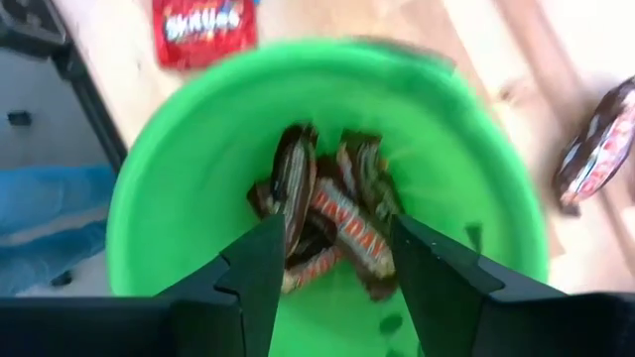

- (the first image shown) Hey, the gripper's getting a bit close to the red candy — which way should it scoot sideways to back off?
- Right
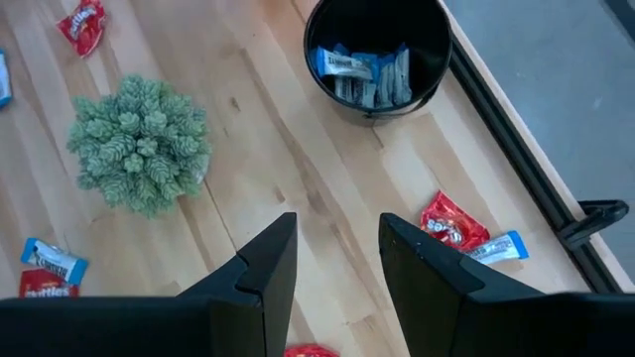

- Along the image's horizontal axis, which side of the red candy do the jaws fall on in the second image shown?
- Left
